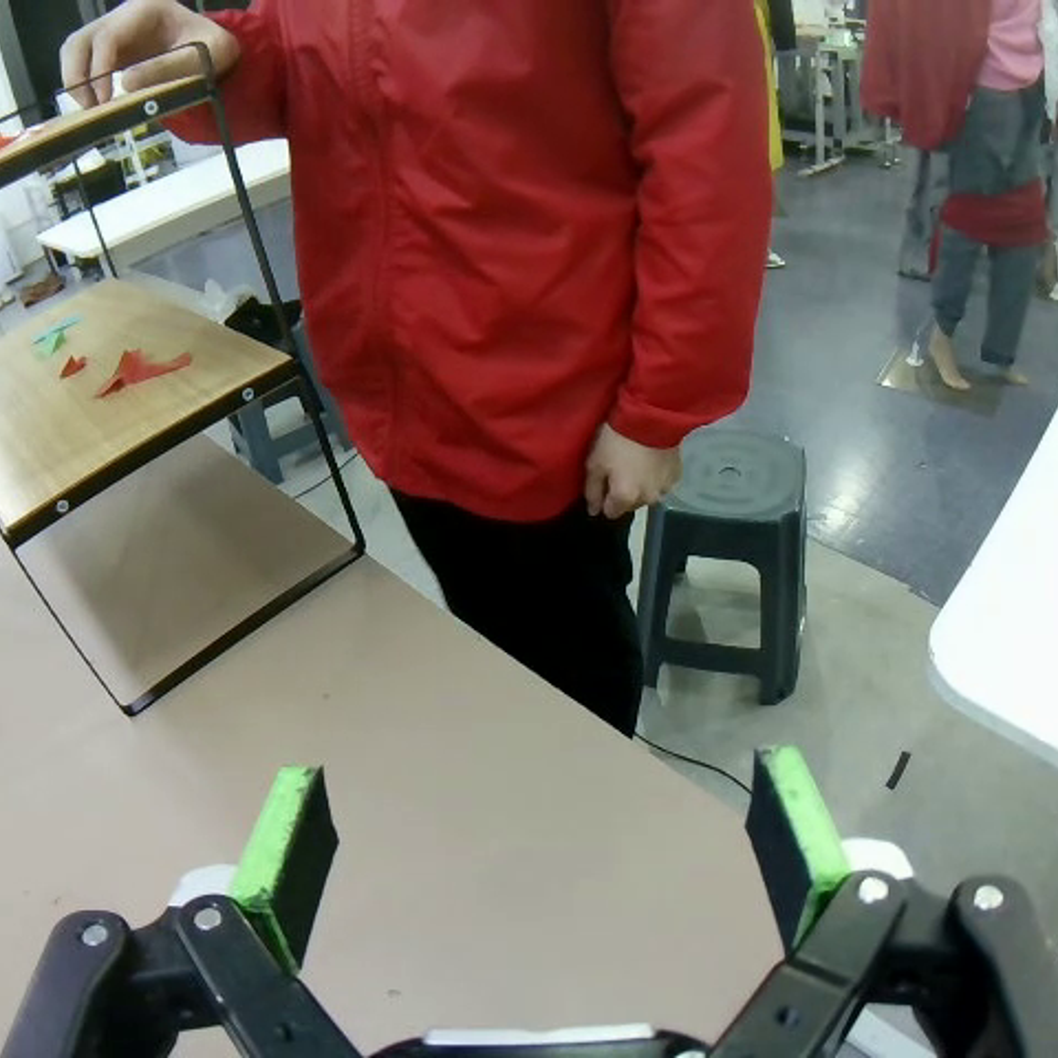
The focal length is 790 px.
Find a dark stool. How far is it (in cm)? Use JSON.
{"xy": [728, 552], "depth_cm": 128.7}
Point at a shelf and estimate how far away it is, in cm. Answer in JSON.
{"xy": [89, 422], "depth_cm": 45.6}
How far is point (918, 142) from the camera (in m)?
1.730
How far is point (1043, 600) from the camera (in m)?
0.434
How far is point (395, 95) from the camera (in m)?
0.479
